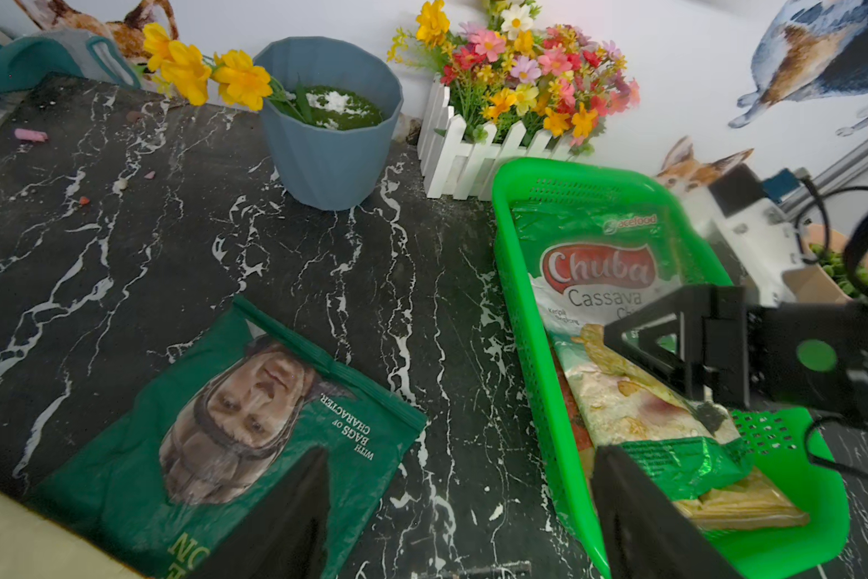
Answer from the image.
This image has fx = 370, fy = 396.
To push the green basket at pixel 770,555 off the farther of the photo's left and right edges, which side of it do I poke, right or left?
right

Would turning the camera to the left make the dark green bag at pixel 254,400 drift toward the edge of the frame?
no

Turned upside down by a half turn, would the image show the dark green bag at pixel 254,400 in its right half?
yes

